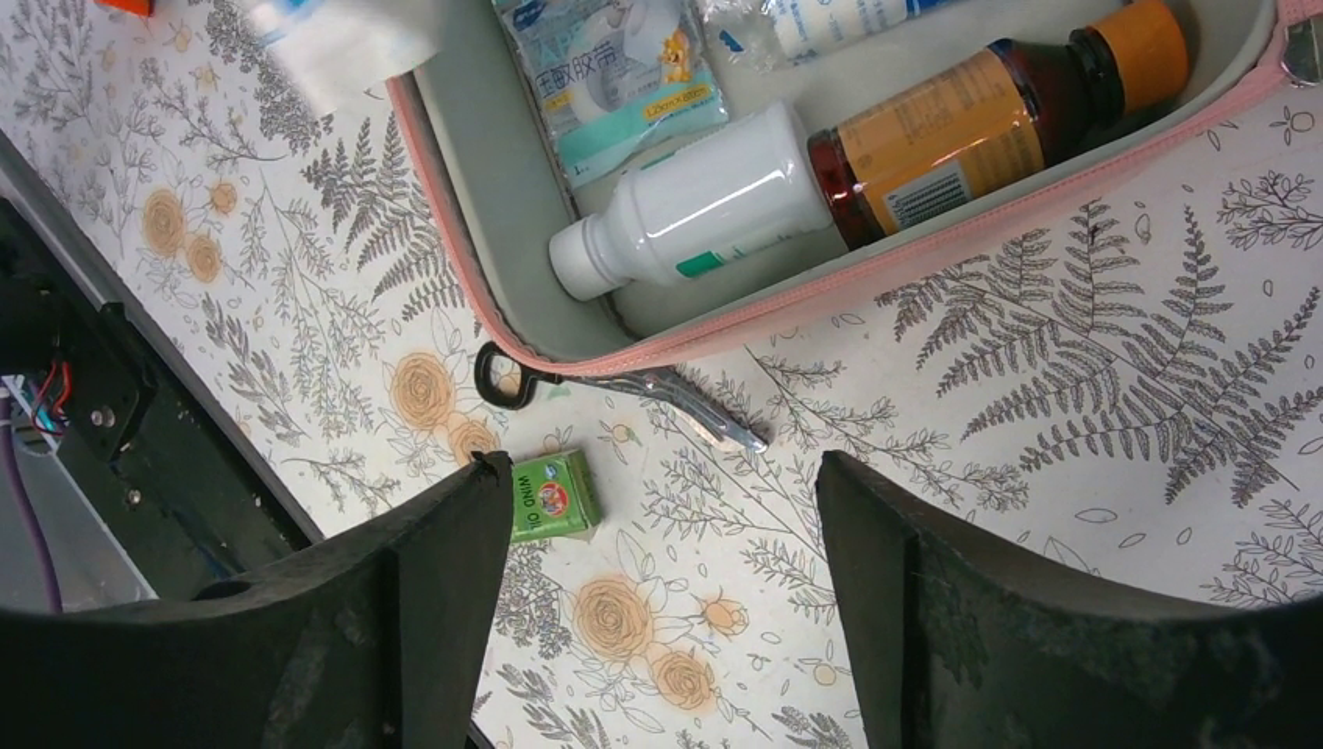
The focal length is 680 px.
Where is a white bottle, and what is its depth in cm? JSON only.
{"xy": [723, 198], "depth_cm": 22.1}
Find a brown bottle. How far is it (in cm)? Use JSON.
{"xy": [994, 120], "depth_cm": 18.8}
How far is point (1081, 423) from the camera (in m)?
0.23
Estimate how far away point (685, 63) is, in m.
0.25
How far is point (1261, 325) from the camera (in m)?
0.21
